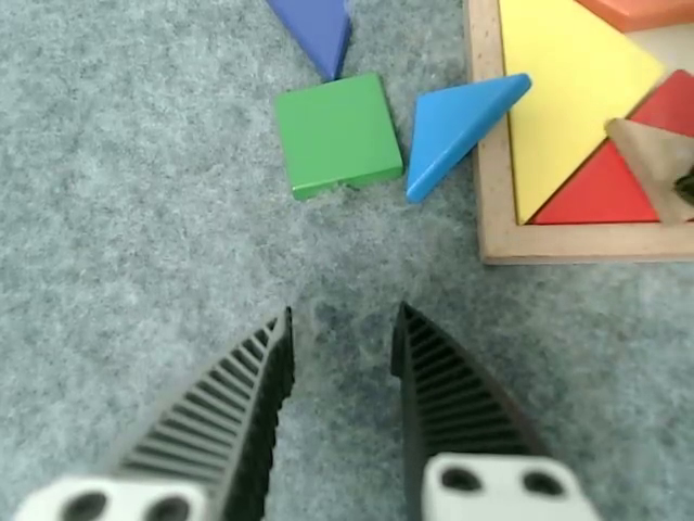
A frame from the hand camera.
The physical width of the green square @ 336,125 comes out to 34mm.
